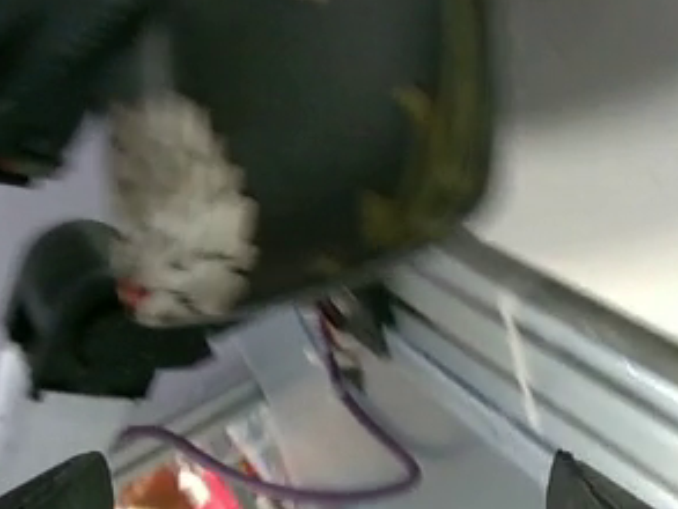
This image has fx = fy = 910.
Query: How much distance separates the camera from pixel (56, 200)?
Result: 73.6 cm
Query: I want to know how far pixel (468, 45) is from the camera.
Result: 17.4 cm
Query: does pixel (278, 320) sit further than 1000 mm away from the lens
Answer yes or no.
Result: no
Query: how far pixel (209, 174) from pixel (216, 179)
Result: 0.5 cm
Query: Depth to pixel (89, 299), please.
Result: 41.5 cm
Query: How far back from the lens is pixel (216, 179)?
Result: 26.8 cm
